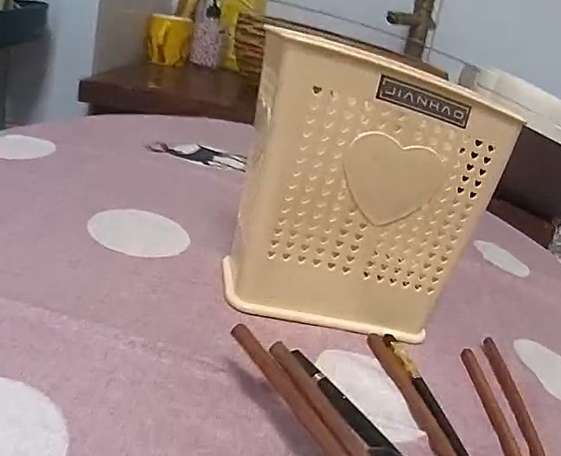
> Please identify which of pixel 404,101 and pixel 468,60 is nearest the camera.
pixel 404,101
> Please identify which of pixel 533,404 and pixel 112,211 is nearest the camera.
pixel 533,404
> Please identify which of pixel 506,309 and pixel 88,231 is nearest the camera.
pixel 88,231
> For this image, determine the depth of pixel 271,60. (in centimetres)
26.7
